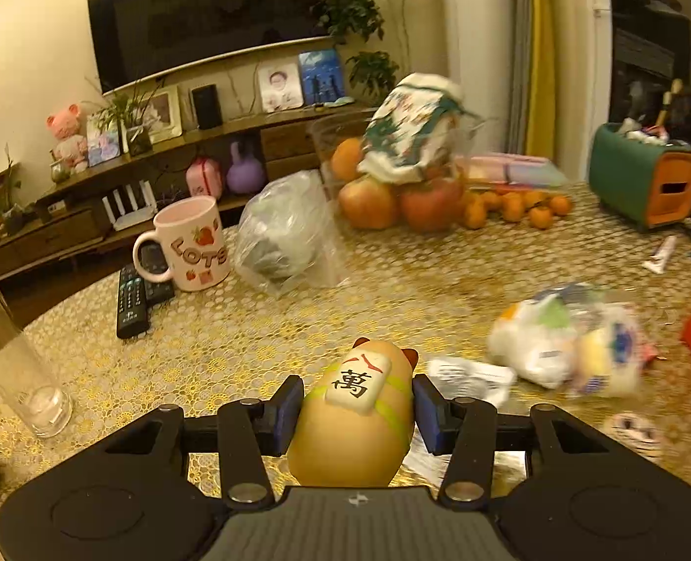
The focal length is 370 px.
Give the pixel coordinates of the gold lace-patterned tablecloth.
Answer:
(223,332)

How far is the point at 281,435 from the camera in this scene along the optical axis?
0.102m

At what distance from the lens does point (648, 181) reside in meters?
0.381

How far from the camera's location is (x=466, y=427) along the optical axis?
0.277ft

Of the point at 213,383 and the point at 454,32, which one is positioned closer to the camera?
the point at 213,383

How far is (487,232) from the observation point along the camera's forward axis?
48.0cm

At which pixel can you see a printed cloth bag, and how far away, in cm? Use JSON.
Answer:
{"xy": [400, 174], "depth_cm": 43.1}

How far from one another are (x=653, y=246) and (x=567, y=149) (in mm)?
1297

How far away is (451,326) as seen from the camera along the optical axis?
339mm

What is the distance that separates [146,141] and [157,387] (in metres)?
1.516

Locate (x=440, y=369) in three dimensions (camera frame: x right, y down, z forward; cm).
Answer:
(7.6, 7.1, 28.4)

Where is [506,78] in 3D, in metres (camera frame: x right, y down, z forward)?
(0.713, -0.917, 1.367)

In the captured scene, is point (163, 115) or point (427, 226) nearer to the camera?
point (427, 226)

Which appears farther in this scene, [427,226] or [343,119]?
[343,119]

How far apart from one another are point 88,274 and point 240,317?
1.612m

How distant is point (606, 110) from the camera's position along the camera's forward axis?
1189 mm

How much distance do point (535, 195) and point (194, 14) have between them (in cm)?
167.6

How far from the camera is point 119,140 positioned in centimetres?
149.9

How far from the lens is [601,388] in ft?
0.722
